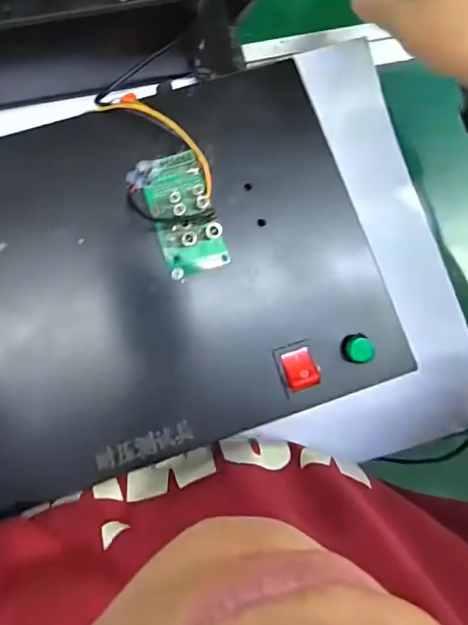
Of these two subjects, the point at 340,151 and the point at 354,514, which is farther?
the point at 340,151

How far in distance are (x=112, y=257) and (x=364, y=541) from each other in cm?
41.0

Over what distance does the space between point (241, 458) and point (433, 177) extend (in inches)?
11.60

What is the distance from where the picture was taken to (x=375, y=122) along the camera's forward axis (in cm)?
38.9

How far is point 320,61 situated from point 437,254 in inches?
7.23

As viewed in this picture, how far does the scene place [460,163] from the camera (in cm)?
41.6

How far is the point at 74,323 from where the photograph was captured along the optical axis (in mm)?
582

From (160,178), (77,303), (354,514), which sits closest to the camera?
(354,514)

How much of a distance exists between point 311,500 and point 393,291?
7.91 inches

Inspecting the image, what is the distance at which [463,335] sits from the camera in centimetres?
41.3

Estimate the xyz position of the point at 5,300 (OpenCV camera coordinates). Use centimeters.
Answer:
(-27.1, -1.6, 52.3)

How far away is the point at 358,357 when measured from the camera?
0.327 metres

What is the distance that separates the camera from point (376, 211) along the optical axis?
40.6cm

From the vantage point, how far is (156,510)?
28.5cm

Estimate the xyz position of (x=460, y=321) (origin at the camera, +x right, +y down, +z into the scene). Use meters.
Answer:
(0.169, -0.002, 0.412)

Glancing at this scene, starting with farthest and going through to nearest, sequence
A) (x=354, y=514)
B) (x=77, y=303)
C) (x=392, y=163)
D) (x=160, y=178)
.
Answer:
(x=77, y=303) > (x=392, y=163) > (x=160, y=178) > (x=354, y=514)

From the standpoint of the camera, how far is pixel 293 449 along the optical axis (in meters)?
0.324

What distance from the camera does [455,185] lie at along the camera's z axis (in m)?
0.424

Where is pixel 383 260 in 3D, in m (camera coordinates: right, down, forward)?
(0.118, -0.050, 0.415)

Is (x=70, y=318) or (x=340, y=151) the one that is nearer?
(x=340, y=151)

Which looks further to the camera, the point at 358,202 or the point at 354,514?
the point at 358,202

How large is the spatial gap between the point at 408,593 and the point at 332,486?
64 millimetres

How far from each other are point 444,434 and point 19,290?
43.6cm
